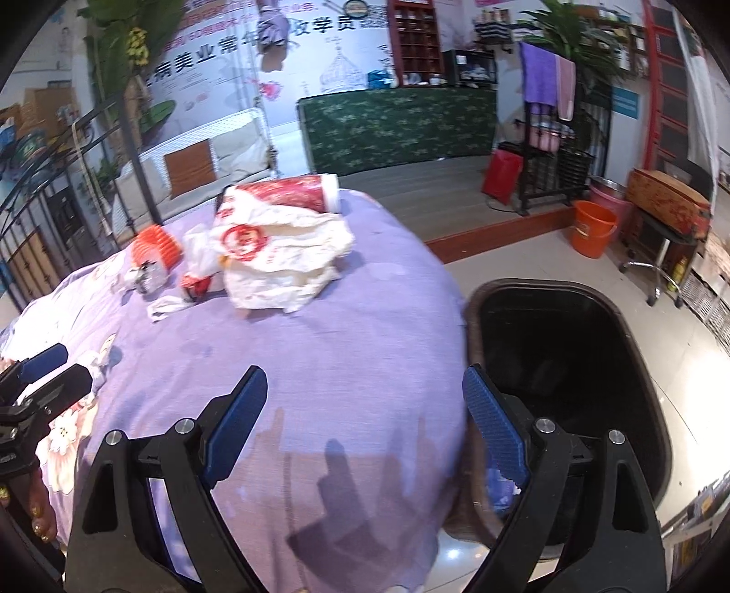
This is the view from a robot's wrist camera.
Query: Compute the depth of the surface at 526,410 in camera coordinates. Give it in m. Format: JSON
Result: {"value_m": 0.08}
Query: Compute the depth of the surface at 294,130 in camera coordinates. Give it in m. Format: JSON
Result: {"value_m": 2.25}
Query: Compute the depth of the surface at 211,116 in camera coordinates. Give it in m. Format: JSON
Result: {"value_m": 1.88}
